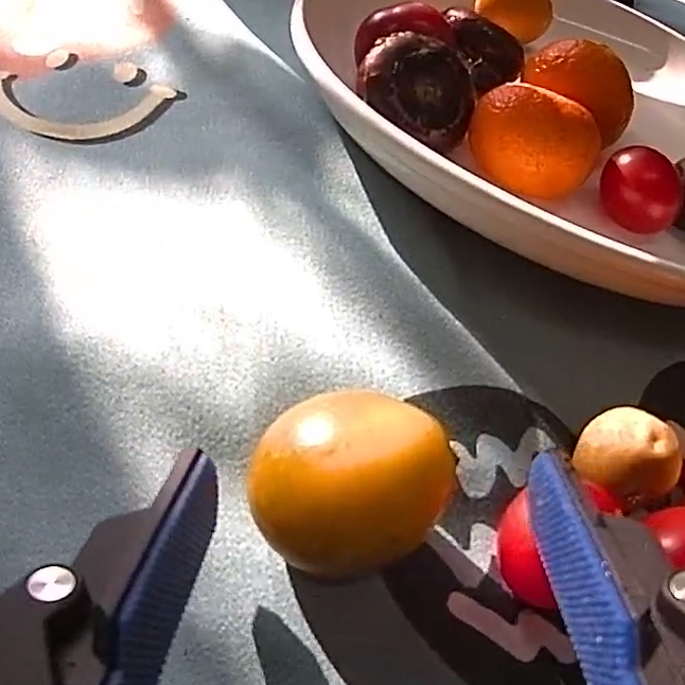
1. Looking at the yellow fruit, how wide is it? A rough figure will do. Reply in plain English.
To grasp the yellow fruit, the gripper must open about 42 mm.
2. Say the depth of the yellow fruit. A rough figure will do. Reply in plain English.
The camera is separated from the yellow fruit by 115 mm.
